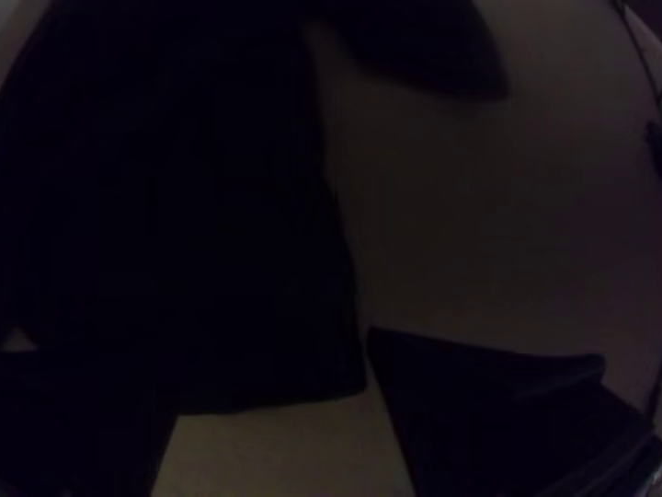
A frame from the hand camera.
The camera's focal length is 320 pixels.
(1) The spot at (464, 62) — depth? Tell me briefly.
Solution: 13.0 centimeters, roughly.
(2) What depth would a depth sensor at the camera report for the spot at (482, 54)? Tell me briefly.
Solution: That's 13.0 centimeters.
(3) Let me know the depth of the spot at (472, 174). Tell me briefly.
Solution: It's roughly 13.3 centimeters from the lens.
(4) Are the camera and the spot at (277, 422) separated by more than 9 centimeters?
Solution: yes
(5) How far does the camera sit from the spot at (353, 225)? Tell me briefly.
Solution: Its depth is about 13.1 centimeters.
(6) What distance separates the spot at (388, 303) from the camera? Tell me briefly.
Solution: About 12.8 centimeters.
